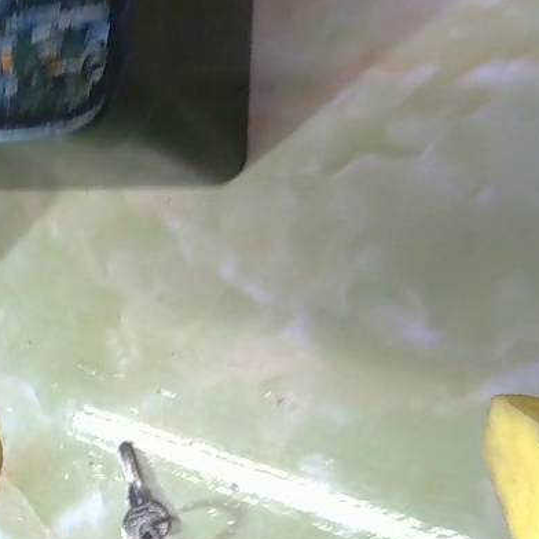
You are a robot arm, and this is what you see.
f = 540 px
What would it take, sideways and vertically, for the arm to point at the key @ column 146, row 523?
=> Move 1.2 inches to the left and 3.9 inches down to align with the key @ column 146, row 523.
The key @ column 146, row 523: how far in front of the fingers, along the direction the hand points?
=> That'd be 2.1 inches.
